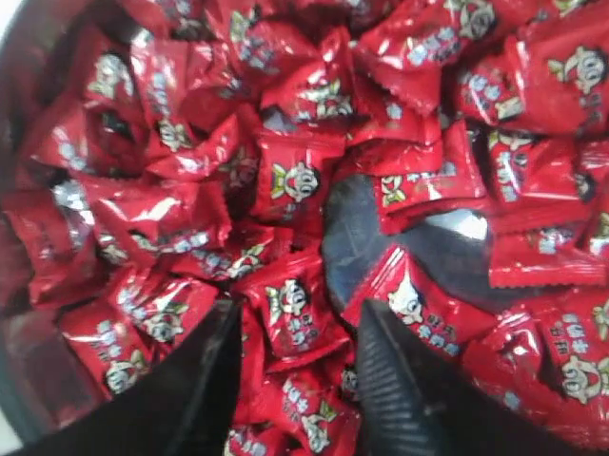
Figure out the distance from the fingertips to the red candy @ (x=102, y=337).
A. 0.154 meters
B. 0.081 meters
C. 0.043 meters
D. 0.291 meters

B

